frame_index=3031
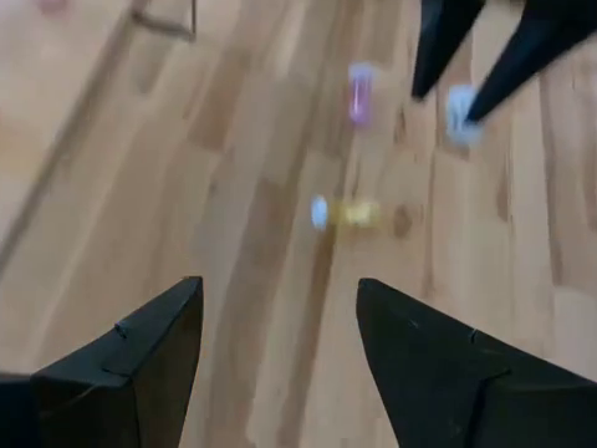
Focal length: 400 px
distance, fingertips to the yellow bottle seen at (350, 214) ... 313 mm
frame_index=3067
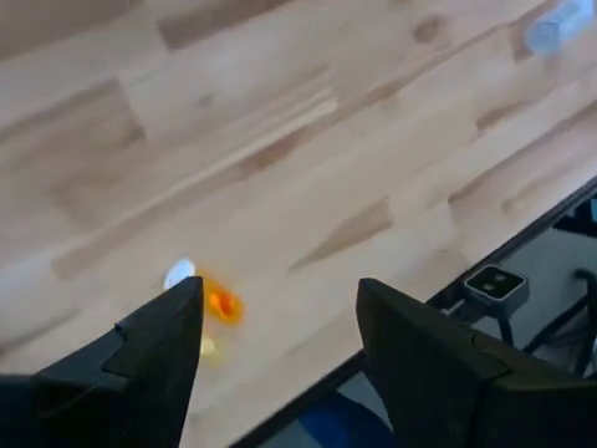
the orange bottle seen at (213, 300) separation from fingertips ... 232 mm
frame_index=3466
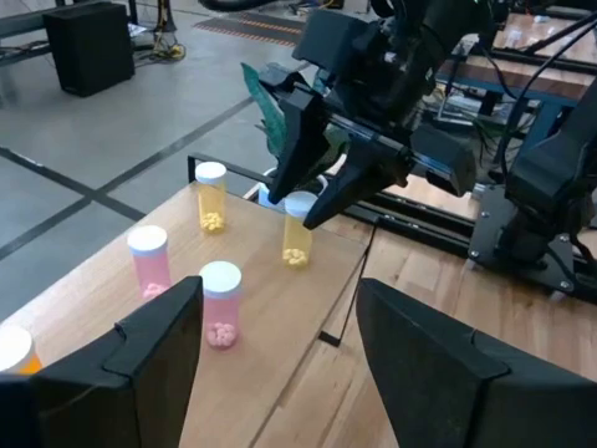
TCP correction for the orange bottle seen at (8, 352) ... 134 mm to the left and 74 mm down
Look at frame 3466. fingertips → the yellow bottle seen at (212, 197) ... 262 mm
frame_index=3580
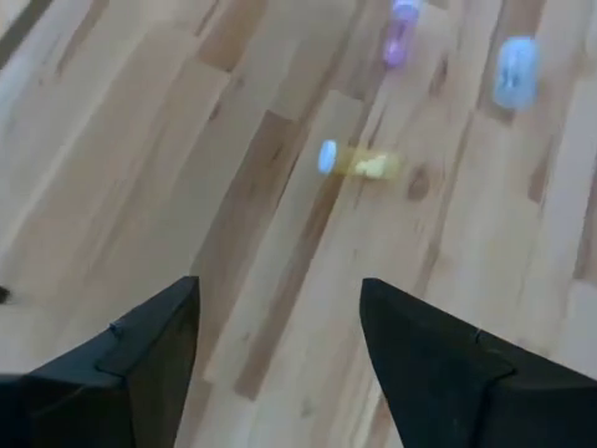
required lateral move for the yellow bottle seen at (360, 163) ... Right
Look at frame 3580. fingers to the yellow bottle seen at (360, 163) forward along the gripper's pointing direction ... 267 mm
